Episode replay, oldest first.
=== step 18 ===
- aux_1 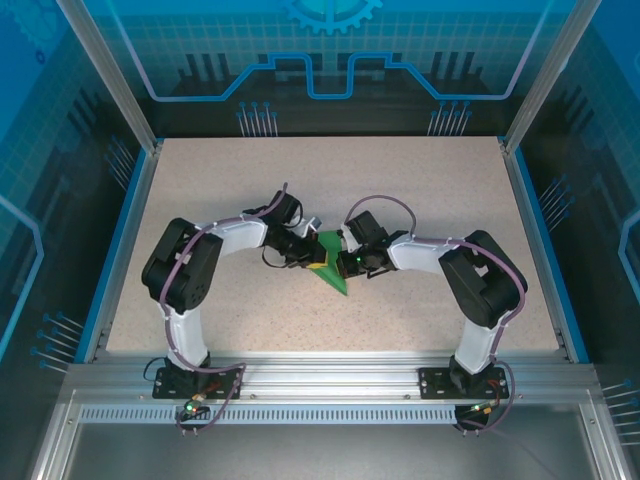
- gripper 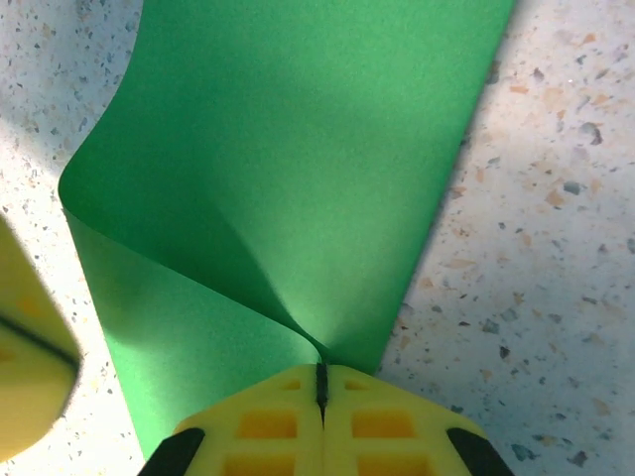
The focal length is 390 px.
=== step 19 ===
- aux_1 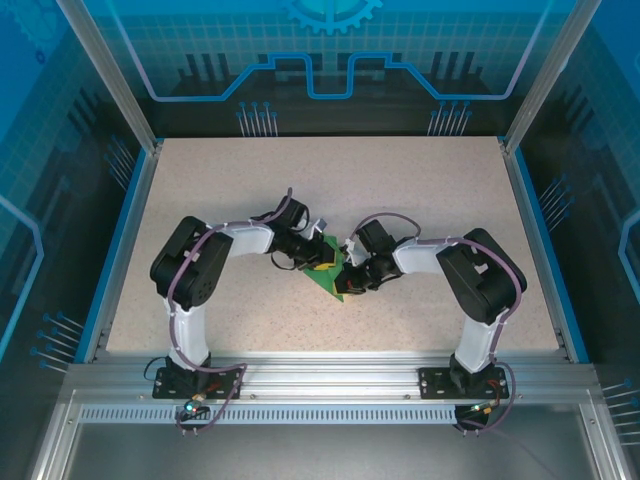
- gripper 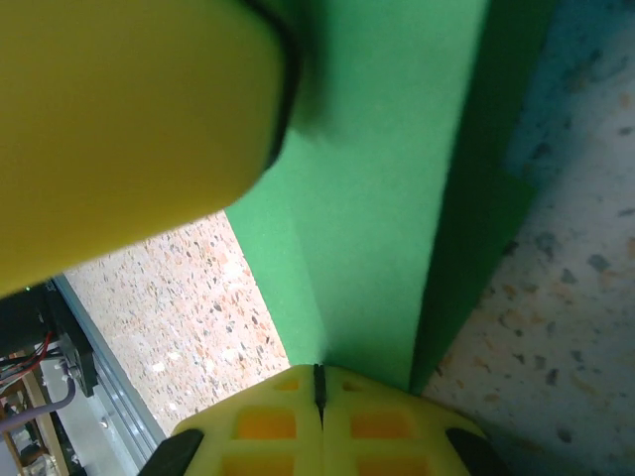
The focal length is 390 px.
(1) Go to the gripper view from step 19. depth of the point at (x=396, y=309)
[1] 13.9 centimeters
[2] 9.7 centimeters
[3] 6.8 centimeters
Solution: 3
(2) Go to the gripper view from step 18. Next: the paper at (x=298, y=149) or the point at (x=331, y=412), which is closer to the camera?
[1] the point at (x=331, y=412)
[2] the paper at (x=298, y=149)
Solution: 1
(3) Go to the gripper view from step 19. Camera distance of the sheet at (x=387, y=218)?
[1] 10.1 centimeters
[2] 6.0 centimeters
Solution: 2
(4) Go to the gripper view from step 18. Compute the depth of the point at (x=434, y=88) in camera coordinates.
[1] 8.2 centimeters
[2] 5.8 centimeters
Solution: 1
